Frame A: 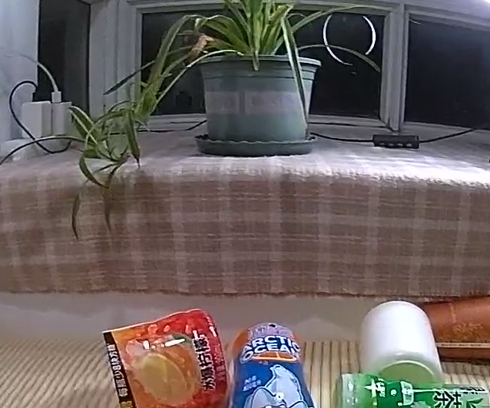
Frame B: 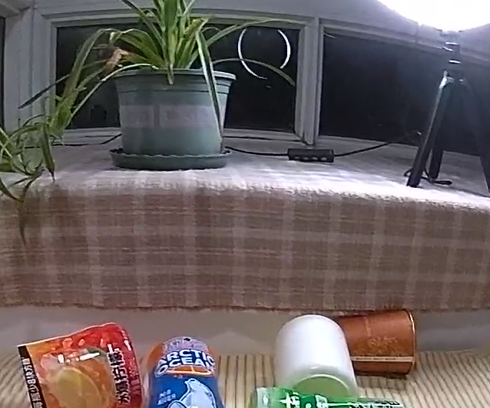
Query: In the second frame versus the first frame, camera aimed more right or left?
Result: right
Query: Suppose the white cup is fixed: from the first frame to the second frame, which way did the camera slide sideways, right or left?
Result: right
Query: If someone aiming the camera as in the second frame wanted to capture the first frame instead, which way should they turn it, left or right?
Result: left
